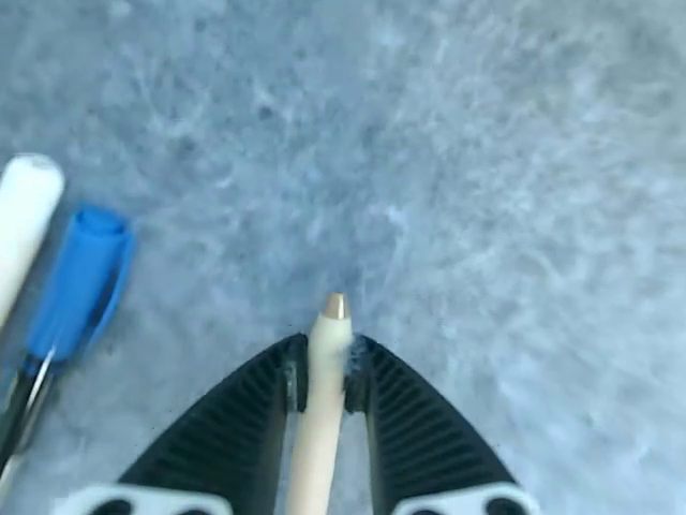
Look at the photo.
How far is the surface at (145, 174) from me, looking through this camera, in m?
The camera is 0.115 metres from the surface at (145, 174).
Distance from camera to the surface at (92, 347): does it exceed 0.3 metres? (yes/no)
No.
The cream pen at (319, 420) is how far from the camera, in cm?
Maybe 12.3 centimetres.
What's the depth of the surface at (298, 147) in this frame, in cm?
It's 11.2 centimetres away.
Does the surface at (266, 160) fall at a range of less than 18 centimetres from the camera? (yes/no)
Yes.
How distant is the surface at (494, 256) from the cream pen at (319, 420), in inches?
Around 2.4 inches, point to point.
